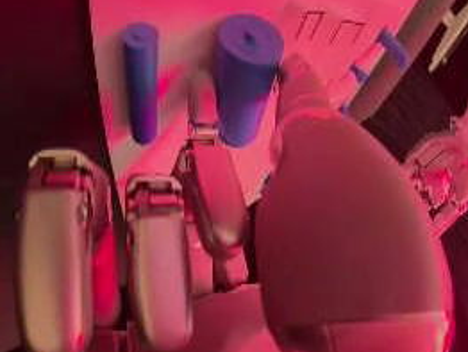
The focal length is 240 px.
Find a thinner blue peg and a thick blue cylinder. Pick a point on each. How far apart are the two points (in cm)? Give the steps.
Thinner blue peg: at (142, 77), depth ≈ 9.1 cm
Thick blue cylinder: at (245, 74), depth ≈ 10.9 cm
Gap in the image plane ≈ 4.3 cm
Depth gap = 10.9 - 9.1 = 1.8 cm
Distance = √(gap in the image plane² + depth gap²) = √(4.3² + 1.8²) = 4.7 cm
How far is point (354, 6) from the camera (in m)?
0.178
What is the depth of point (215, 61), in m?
0.128
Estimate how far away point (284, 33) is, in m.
0.142
